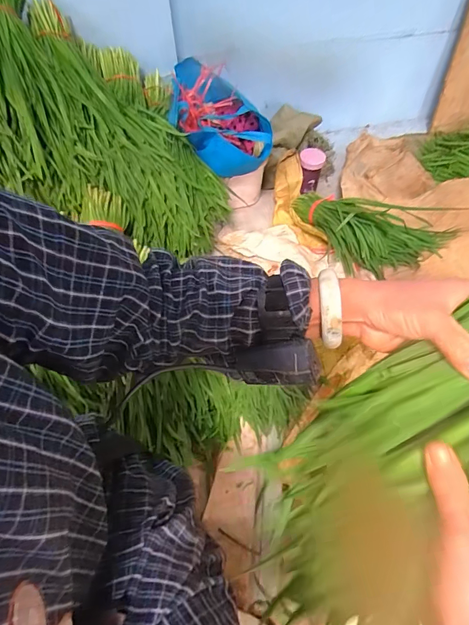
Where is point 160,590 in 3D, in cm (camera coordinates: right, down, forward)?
(-6.4, 24.3, 34.3)

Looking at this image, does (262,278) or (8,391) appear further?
(262,278)

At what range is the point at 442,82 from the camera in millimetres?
1115

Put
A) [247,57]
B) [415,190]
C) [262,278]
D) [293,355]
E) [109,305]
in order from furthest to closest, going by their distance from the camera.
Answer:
[415,190], [247,57], [262,278], [293,355], [109,305]

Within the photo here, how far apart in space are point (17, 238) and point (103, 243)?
0.06m

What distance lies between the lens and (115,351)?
32.4 cm

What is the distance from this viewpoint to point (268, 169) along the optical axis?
1.06 m

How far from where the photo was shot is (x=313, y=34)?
2.906 feet

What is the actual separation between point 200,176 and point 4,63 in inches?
17.06

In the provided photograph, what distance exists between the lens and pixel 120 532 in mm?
372

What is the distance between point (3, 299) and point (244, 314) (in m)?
0.18

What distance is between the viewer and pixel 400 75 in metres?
1.11

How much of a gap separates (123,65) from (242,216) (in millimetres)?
468

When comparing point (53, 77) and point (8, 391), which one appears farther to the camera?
point (53, 77)

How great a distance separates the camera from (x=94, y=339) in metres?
0.27

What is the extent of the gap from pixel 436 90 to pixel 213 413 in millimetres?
1232

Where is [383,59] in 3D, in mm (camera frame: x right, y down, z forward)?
(447, -756, 1043)

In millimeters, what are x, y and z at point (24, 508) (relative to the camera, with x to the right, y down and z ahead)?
(-105, 98, 196)

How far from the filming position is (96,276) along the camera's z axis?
260mm

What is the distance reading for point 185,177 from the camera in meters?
0.85

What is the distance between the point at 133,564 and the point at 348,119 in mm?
1346

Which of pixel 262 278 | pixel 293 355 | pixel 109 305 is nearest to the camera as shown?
pixel 109 305

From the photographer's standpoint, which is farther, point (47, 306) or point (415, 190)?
point (415, 190)
